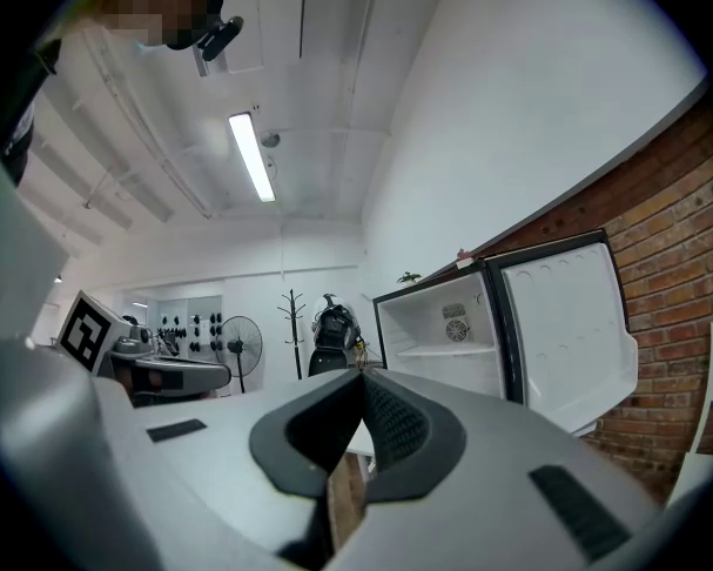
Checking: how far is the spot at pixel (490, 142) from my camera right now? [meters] I'd estimate 0.580 m.
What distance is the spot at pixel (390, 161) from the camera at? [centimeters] The depth is 165.9 cm.
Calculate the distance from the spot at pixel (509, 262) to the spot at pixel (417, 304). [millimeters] About 456 mm.
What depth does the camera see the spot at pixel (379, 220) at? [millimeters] Roughly 2201 mm from the viewpoint.
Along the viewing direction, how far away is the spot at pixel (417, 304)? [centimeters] Somewhere near 72.4 cm.
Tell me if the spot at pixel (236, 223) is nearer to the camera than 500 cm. Yes.
